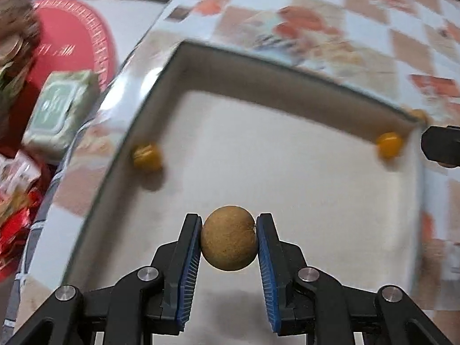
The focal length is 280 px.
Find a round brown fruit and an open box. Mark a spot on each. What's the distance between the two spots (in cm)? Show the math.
Round brown fruit: at (228, 243), depth ≈ 10.3 cm
Open box: at (182, 56), depth ≈ 21.3 cm
Offset in the image plane ≈ 11.9 cm
Depth offset = 21.3 - 10.3 = 11.0 cm
Distance = √(offset in the image plane² + depth offset²) = √(11.9² + 11.0²) = 16.2 cm
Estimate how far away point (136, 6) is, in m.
1.04
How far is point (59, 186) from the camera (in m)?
0.19
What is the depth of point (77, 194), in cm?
18.6
